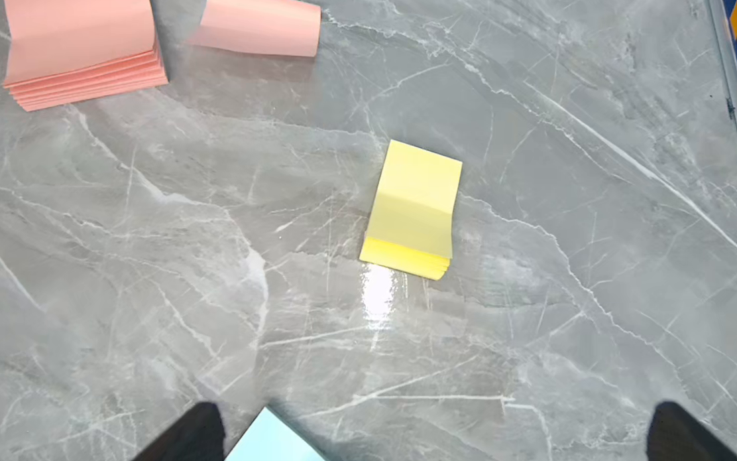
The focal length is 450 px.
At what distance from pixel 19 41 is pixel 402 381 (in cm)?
30.1

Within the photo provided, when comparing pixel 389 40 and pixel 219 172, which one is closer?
pixel 219 172

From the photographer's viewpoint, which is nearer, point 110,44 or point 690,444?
point 690,444

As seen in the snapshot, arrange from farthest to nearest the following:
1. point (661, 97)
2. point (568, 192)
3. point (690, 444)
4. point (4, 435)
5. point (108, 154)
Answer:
point (661, 97), point (568, 192), point (108, 154), point (4, 435), point (690, 444)

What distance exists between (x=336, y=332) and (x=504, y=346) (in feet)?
0.352

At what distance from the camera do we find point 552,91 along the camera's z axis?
32.5 cm

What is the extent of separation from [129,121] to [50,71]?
0.047 m

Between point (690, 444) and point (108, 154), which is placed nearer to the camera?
point (690, 444)

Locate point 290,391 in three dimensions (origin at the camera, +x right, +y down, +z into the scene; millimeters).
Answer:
(-41, 83, 277)

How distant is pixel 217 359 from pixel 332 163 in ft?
0.412

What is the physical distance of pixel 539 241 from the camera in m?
0.304

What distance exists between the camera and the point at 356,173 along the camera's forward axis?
0.989 feet

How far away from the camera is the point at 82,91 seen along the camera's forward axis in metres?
0.289

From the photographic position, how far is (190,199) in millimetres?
290

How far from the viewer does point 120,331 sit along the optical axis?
10.83 inches

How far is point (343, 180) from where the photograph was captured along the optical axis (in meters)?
0.300

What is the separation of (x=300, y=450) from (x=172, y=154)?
0.584 ft

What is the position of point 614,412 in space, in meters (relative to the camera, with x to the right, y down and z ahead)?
(0.164, 0.111, 0.288)

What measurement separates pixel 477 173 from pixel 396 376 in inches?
5.35

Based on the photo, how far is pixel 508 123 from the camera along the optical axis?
1.040 ft

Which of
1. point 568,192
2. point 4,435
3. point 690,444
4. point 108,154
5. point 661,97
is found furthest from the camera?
point 661,97

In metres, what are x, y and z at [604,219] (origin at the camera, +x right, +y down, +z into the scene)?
(0.176, -0.007, 0.310)

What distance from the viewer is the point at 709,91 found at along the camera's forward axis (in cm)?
33.9
